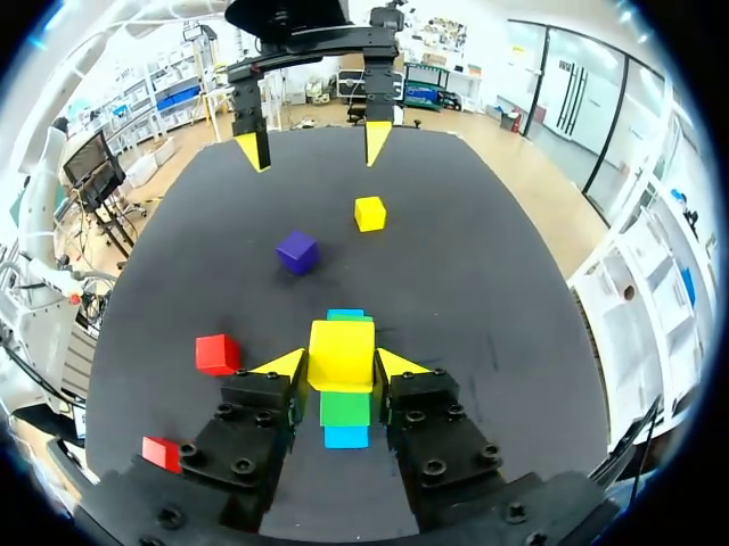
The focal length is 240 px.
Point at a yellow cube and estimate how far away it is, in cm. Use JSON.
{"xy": [370, 213], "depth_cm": 28.0}
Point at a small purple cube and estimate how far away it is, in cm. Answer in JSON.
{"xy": [297, 250], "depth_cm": 24.1}
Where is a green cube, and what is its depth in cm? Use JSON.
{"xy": [340, 408], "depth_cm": 12.6}
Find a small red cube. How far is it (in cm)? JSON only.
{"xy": [216, 352], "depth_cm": 17.3}
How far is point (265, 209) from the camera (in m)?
0.33
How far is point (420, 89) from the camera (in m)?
2.97
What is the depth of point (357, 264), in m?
0.27
